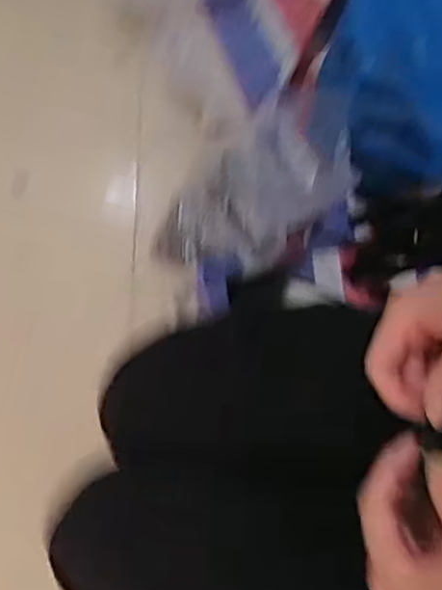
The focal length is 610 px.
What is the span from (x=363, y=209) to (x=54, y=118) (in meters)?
0.636

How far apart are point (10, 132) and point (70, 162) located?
0.126 m

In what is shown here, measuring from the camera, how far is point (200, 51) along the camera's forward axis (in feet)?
3.385

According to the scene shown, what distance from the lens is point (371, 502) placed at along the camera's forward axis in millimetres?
369

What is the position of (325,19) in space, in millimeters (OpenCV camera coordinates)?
(170, -446, 947)

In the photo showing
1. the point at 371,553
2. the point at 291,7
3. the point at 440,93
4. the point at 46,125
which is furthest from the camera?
the point at 46,125

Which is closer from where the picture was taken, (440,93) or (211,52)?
(440,93)

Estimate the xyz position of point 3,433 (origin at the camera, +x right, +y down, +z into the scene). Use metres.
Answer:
(-0.334, 0.210, 0.983)

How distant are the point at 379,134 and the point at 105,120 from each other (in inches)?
22.65

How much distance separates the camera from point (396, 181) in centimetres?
85.1

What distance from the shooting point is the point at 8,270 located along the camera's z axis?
0.966 meters

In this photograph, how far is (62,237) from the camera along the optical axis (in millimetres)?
984

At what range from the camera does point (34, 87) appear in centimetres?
109.8

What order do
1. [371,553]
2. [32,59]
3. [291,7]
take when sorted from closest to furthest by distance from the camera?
[371,553] → [291,7] → [32,59]

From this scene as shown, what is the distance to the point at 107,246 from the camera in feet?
3.275

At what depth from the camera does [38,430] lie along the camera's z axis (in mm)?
994

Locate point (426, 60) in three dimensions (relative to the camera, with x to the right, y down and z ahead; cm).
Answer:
(31.0, -35.4, 88.2)

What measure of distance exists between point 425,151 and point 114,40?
56.2cm

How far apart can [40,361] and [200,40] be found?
0.593m

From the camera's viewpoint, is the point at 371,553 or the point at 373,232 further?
the point at 373,232

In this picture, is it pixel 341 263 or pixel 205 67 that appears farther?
pixel 205 67

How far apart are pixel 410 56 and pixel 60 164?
2.321 feet

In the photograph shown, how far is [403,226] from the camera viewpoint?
34.29 inches
